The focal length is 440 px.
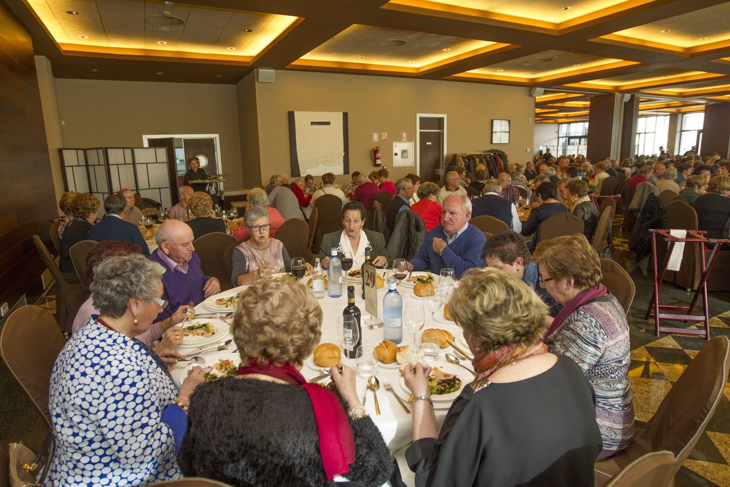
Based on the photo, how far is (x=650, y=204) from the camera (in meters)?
5.96

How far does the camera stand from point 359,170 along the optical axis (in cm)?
1084

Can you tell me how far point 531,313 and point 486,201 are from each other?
4.17m

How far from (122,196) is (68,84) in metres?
6.93

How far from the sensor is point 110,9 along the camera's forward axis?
5.87 metres

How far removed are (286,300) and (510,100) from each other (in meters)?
12.8

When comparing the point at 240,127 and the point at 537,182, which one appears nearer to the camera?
the point at 537,182

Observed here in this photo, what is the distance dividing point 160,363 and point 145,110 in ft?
33.3

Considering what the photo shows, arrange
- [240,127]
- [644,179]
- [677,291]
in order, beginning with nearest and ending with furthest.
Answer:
[677,291], [644,179], [240,127]

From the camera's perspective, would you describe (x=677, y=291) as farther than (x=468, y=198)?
Yes

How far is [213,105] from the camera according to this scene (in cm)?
1090

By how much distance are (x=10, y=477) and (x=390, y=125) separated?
10471mm

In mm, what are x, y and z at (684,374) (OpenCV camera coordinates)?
(1185, 487, 1639)

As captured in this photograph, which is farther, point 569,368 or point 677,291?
point 677,291

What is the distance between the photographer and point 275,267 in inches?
134

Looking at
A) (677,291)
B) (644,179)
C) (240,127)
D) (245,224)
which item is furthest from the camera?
(240,127)

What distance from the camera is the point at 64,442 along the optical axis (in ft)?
4.62

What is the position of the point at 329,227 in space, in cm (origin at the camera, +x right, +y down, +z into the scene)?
(-53, -24, 656)

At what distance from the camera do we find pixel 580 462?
1.32 metres

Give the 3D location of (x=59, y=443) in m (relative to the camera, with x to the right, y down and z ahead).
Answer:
(-1.00, 0.65, 1.45)

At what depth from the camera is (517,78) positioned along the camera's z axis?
39.1ft

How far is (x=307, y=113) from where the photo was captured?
987cm

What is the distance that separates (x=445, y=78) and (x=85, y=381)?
11.2 metres
